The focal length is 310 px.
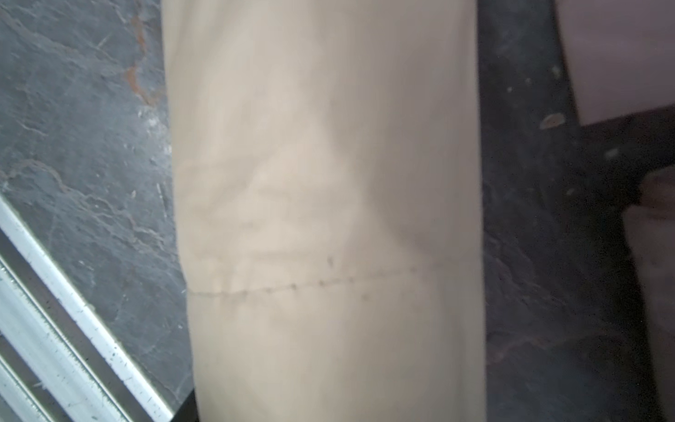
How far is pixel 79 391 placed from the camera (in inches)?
4.36

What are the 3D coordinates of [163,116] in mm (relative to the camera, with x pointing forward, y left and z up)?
(98, 58, 29)

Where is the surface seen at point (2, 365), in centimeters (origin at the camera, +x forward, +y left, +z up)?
(11.0, 13.6, -5.9)

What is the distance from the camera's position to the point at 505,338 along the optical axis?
0.350 feet

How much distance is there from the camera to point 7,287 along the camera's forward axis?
0.11m

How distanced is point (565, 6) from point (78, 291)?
0.549 ft

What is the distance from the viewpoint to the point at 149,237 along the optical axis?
10.2 centimetres

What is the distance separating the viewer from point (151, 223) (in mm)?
102

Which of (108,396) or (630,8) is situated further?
(108,396)

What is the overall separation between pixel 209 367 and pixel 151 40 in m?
0.10

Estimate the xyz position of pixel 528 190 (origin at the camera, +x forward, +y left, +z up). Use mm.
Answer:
(102, -57, 6)

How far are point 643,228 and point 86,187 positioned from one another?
6.40 inches

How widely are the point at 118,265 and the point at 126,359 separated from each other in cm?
3.5

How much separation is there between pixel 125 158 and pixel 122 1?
46mm

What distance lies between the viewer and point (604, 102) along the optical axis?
77 millimetres

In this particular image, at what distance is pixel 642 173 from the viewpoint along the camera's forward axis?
0.331ft

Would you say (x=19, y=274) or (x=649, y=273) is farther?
(x=19, y=274)

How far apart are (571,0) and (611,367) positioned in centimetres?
10.2

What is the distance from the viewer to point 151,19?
0.310 ft

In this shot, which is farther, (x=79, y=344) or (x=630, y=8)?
(x=79, y=344)

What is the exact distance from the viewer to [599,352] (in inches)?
4.23
